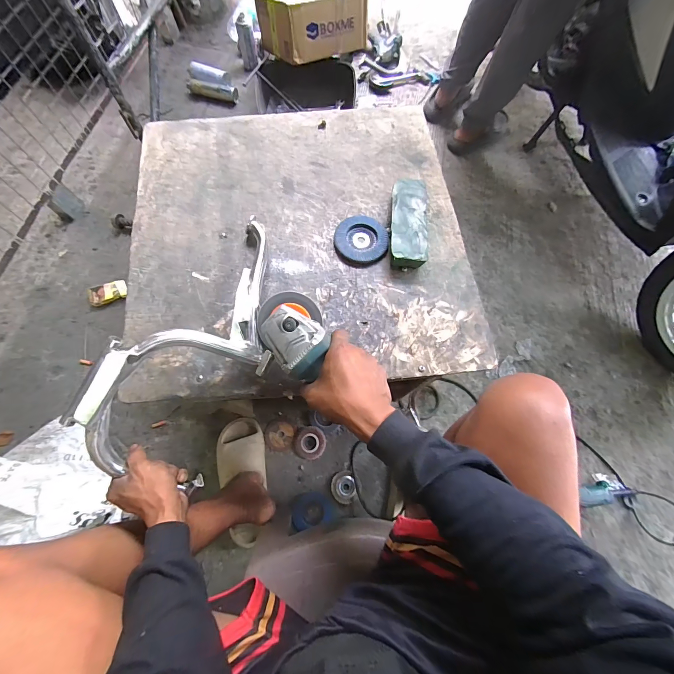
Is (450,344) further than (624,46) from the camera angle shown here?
No

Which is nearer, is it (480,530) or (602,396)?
(480,530)

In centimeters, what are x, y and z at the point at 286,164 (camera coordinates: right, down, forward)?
(-10.4, -35.5, 64.8)

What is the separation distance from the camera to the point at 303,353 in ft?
1.26

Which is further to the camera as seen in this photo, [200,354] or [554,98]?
[554,98]

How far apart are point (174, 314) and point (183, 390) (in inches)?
5.23

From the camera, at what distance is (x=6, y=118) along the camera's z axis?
0.92m

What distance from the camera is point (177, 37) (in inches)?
63.06

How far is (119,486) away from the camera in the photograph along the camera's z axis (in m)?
0.42

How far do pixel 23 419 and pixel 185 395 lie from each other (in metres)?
0.83

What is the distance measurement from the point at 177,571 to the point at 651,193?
1.43m

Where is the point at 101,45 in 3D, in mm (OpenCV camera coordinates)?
(-478, -592, 640)

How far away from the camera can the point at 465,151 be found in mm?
1321

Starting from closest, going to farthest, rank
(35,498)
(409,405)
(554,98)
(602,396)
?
(35,498)
(409,405)
(602,396)
(554,98)

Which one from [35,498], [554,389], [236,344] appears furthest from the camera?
[35,498]

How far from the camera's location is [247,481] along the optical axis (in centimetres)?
70.0

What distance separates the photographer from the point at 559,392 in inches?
14.17

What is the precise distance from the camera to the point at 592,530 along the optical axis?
0.85m

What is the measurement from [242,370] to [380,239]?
331mm

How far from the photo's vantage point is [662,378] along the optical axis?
3.307ft

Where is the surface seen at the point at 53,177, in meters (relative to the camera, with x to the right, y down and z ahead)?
(-0.941, -0.530, 1.047)

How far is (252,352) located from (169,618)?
1.000 feet

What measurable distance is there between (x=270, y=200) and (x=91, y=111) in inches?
43.74
